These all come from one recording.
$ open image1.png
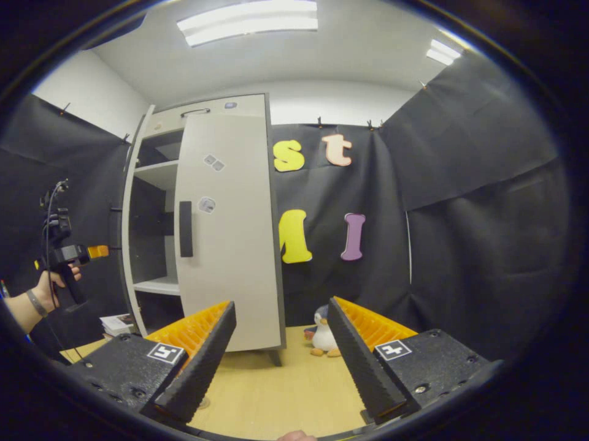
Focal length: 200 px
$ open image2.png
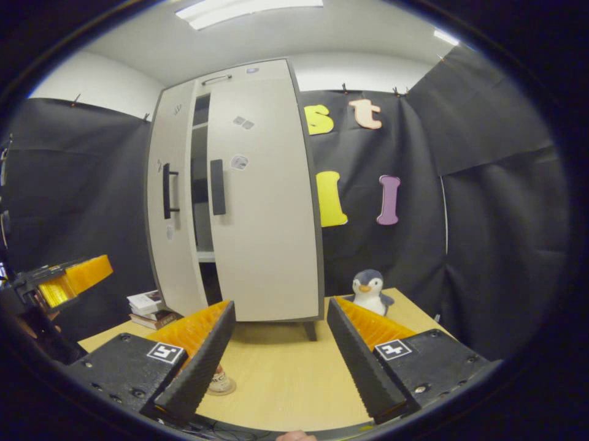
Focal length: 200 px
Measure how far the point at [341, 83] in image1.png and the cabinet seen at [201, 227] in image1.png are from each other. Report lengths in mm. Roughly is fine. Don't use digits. two thousand sixty-five millimetres
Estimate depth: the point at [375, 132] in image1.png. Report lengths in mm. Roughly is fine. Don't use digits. one thousand one hundred sixty-seven millimetres
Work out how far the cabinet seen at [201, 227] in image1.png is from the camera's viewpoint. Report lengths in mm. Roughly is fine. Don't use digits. four hundred sixty-three millimetres
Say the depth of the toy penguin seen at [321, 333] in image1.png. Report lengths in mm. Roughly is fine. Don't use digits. six hundred fifty-five millimetres
